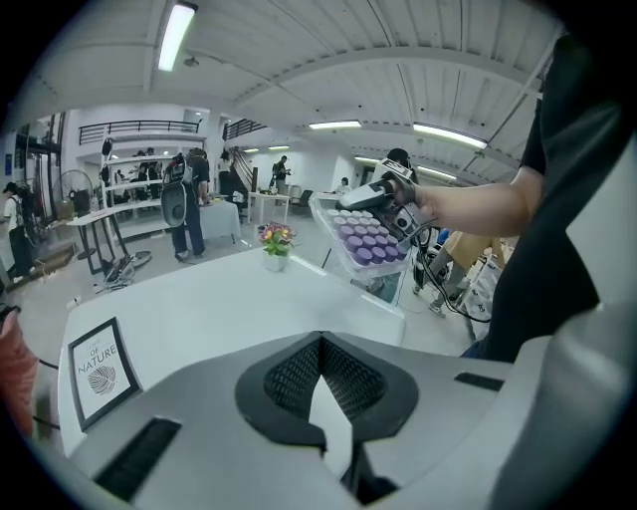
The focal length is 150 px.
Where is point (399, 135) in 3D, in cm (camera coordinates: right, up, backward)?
(204.2, 305.8, -287.8)

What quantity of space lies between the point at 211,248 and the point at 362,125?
4.161m

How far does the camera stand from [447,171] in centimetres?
349.2

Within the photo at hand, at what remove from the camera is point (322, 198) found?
0.746ft

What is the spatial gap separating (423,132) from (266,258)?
383.6 cm

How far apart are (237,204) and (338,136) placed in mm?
3604

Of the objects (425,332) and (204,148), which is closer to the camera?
(425,332)

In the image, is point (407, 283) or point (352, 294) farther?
point (407, 283)

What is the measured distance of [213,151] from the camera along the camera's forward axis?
2570mm

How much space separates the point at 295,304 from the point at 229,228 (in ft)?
7.628

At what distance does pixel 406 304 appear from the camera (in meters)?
1.824

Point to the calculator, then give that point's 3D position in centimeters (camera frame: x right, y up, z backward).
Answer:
(363,239), at (5.2, 2.1, -16.6)

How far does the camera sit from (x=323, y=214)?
20.5cm

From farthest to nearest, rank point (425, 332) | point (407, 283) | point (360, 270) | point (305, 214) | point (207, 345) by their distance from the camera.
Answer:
1. point (305, 214)
2. point (407, 283)
3. point (425, 332)
4. point (207, 345)
5. point (360, 270)

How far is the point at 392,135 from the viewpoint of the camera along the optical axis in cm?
299.9

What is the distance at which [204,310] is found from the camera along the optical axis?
297mm

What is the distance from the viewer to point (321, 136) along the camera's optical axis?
4017 millimetres

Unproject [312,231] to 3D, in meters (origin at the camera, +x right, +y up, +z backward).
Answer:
(-0.152, 0.669, -3.772)
